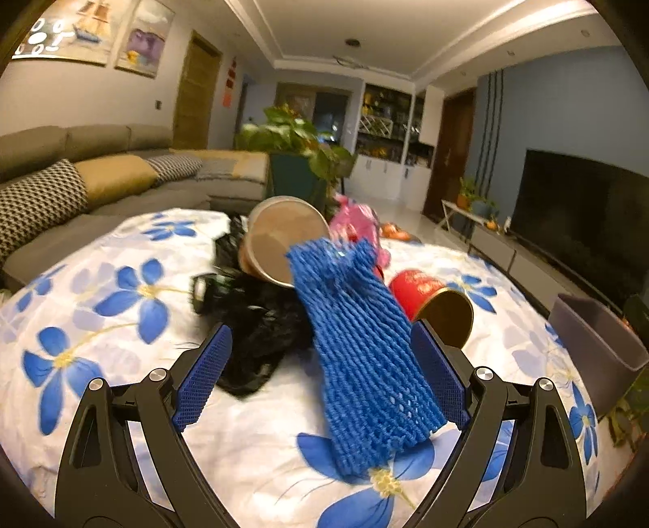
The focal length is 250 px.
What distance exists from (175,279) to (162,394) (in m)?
0.20

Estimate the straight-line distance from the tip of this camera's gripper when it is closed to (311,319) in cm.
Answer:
3.4

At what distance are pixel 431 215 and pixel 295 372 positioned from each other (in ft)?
13.80

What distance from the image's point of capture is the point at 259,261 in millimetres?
182

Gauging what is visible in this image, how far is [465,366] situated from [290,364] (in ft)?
0.46

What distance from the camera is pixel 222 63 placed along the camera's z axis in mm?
2570

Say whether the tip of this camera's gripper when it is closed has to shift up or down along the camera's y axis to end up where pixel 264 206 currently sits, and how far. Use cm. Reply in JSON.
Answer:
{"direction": "up", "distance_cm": 7.5}

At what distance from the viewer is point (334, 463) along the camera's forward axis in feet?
0.36

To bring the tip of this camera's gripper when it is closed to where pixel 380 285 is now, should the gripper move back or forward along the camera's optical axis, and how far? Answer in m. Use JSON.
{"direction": "forward", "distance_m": 0.040}

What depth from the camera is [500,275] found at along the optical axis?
389 millimetres

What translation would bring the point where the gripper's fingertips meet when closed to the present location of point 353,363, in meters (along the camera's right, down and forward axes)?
(0.018, 0.029, 0.010)

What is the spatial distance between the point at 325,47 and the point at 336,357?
15.149ft

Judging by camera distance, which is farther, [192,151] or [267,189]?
[192,151]

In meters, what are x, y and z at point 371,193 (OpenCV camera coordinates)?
(0.973, -1.323, 4.822)

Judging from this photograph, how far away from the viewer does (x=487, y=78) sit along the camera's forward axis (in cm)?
209.0

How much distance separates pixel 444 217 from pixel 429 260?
340.2 cm

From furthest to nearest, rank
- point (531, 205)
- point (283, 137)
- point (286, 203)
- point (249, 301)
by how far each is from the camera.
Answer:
point (531, 205), point (283, 137), point (286, 203), point (249, 301)

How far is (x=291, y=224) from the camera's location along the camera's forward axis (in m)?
0.20

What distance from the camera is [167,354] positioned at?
0.513ft

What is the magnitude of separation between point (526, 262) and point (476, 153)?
6.557ft

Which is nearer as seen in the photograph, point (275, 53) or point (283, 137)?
point (283, 137)

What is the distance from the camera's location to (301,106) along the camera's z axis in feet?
14.11

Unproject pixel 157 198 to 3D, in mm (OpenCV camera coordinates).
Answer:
(-953, -352, 1167)

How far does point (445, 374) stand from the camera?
7.5cm

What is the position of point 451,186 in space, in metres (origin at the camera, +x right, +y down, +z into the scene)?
(1.993, -1.133, 3.369)

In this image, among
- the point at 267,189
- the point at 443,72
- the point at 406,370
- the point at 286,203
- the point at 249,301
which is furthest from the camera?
the point at 443,72

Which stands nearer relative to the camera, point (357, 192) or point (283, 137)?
point (283, 137)
